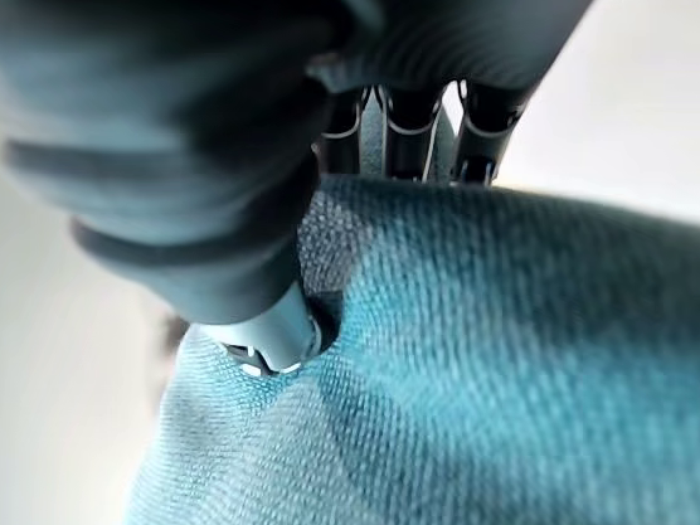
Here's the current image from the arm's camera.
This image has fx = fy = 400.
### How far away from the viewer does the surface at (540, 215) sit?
It's roughly 7.7 centimeters from the lens.

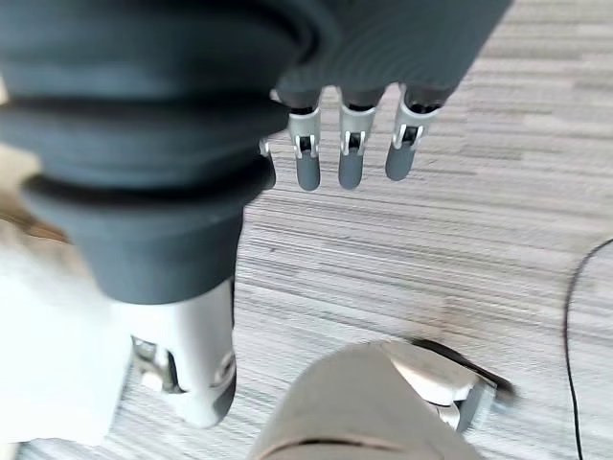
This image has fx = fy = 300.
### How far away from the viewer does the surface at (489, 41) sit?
It's roughly 68.6 centimeters from the lens.

